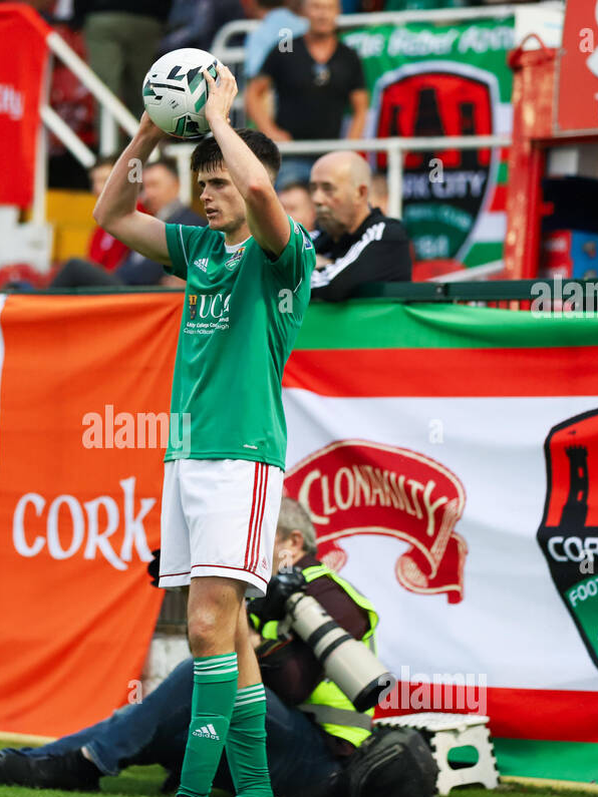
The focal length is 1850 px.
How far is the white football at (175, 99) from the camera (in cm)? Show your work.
Opposite edges: (184, 48), (184, 139)
Real span ~ 28.1 cm
Span in pixels = 139 - 48 = 91 px
Distance = focal length * real span / span in pixels = 1850 * 28.1 / 91 = 571.3 cm
